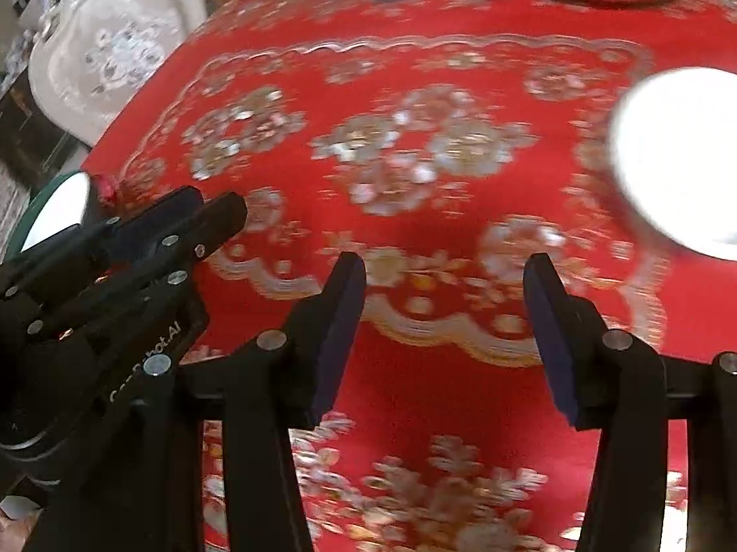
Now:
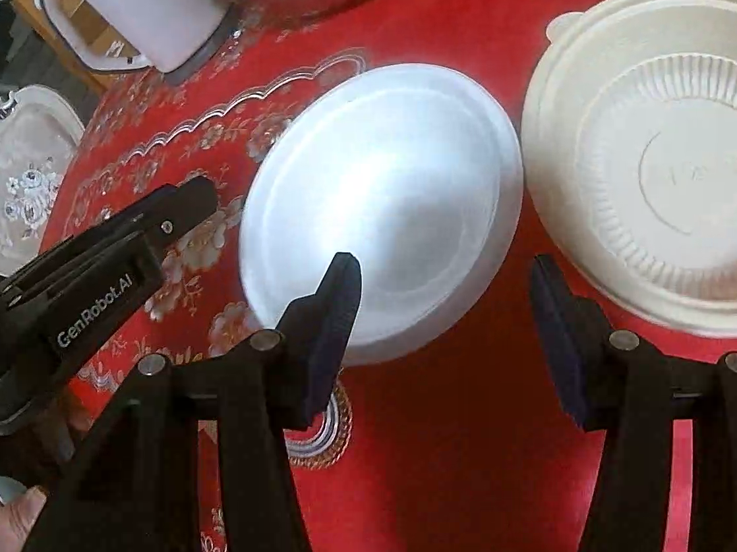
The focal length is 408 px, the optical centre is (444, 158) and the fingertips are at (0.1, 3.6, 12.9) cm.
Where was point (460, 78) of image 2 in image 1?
out of view
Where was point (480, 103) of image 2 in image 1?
out of view
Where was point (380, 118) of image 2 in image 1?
[719, 106]
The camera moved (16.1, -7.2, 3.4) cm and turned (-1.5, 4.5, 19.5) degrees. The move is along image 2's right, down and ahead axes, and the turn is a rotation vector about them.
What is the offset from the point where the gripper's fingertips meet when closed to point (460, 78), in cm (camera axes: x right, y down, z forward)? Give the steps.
In image 1: out of view, so can't triangulate
Depth by eye ~ 16.6 cm
Right of the camera = (x - centre x) * depth / focal length = (460 - 444) * 16.6 / 408 = 0.7 cm
Down from the camera = (y - centre y) * depth / focal length = (78 - 158) * 16.6 / 408 = -3.3 cm
Offset = (right, down, depth) - fingertips = (0.7, -3.3, 16.6) - (0.1, 3.6, 12.9) = (0.6, -6.9, 3.7) cm
Between the fingers? no
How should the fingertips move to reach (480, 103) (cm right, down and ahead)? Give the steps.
In image 1: out of view, so can't triangulate
Depth by eye ~ 15.6 cm
Right of the camera = (x - centre x) * depth / focal length = (480 - 444) * 15.6 / 408 = 1.4 cm
Down from the camera = (y - centre y) * depth / focal length = (103 - 158) * 15.6 / 408 = -2.1 cm
Offset = (right, down, depth) - fingertips = (1.4, -2.1, 15.6) - (0.1, 3.6, 12.9) = (1.3, -5.7, 2.7) cm
Between the fingers? no
